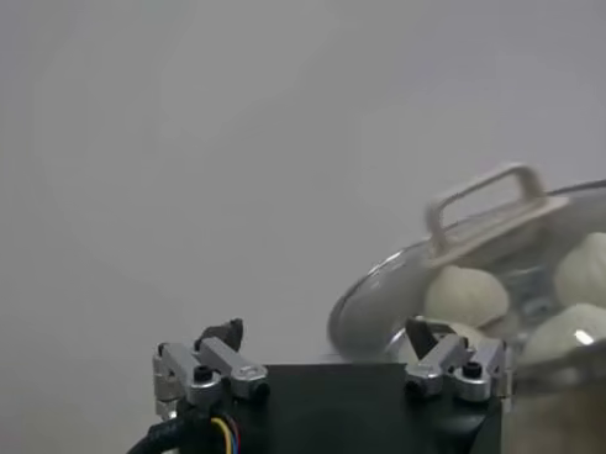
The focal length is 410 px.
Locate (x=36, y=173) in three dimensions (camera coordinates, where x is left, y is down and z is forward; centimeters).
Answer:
(35.3, -7.1, 53.4)

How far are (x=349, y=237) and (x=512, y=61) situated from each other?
372mm

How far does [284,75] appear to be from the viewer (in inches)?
22.68

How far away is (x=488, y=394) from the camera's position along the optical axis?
5.57 inches

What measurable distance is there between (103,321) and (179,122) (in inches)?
11.62

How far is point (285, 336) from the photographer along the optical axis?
604 mm

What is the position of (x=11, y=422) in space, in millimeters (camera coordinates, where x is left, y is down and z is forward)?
(401, 269, 548)

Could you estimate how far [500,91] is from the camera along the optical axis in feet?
2.066

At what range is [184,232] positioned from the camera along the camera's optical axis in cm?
57.2

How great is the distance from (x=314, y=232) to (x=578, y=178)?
0.444m

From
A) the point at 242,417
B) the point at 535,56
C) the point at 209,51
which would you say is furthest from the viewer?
the point at 535,56

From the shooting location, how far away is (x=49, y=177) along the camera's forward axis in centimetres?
53.7

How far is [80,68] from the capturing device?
53.3 centimetres

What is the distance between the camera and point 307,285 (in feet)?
1.986

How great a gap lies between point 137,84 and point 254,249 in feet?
0.901

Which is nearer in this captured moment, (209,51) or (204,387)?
(204,387)

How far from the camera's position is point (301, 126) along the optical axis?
1.920ft

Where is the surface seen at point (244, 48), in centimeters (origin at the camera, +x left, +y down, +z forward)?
(8.1, -24.6, 56.5)

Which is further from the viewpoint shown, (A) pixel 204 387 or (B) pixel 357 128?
(B) pixel 357 128

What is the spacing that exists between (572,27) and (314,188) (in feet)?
1.586

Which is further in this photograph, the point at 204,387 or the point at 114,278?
the point at 114,278

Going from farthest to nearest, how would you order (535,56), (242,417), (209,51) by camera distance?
(535,56), (209,51), (242,417)

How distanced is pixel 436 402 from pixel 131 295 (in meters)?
0.514
